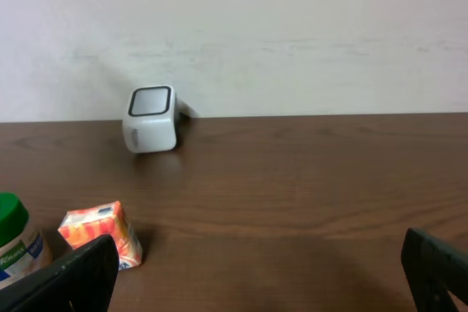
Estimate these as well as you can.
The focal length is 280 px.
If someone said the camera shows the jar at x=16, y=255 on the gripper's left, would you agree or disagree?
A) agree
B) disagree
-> A
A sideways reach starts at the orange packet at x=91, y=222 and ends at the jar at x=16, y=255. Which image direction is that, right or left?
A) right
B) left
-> B
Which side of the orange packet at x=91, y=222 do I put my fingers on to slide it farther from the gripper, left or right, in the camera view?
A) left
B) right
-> B
